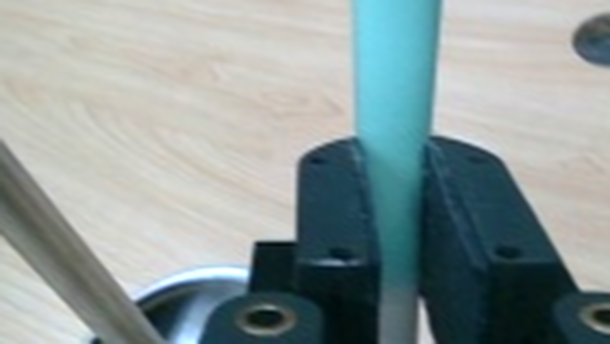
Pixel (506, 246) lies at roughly 7.7 cm from the camera.
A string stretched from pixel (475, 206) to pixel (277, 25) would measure 45.1 cm.
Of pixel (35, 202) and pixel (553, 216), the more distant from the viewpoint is pixel (553, 216).
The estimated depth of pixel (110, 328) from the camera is 28.5 cm.
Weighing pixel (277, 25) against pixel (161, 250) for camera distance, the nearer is pixel (161, 250).
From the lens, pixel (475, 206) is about 8.5 cm away.
